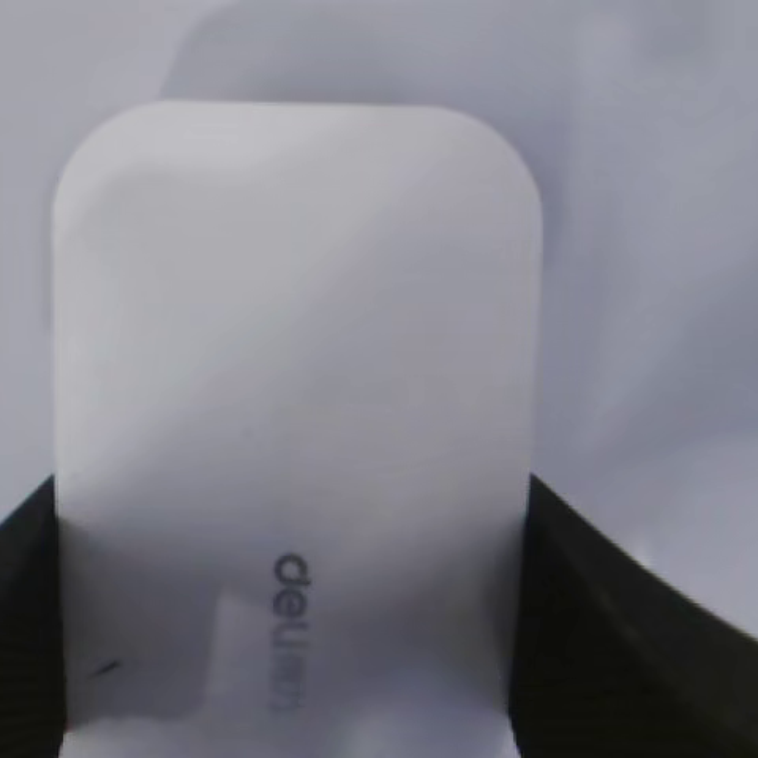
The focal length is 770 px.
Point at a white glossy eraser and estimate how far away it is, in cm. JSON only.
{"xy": [299, 285], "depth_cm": 10.2}
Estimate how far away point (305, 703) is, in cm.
11.0
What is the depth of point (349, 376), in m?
0.10
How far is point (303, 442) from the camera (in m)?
0.10
